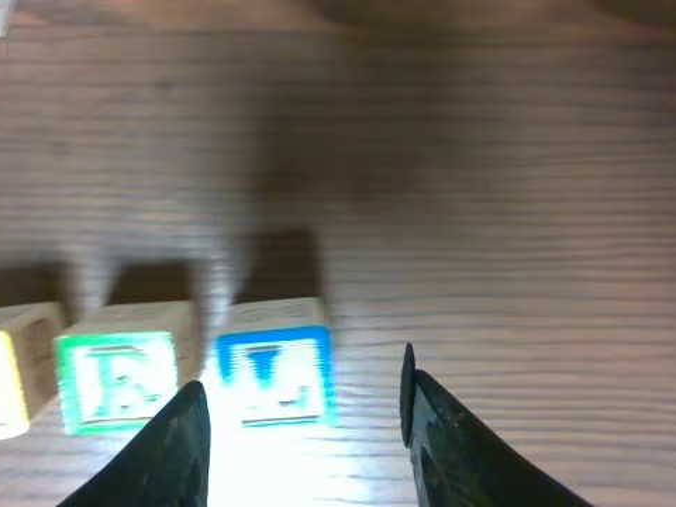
(1) Distance of the blue-topped cube from the lens? (in inches) Just the number.
Solution: 4.7
(2) Does the blue-topped cube fit in 0.55 inches of space side to side? Yes or no?
Solution: no
